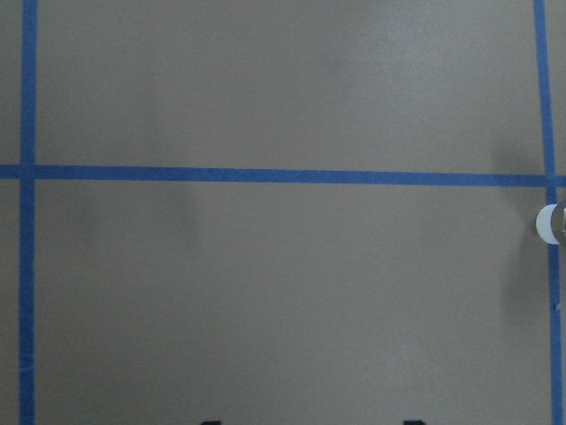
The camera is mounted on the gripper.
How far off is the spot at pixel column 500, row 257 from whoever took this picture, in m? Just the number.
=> 0.33
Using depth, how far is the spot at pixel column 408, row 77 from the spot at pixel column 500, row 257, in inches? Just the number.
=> 6
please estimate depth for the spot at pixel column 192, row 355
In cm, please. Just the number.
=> 30
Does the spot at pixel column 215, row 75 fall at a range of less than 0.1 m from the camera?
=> No.
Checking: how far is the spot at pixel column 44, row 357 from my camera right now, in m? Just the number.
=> 0.29
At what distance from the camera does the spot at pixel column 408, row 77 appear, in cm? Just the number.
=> 33
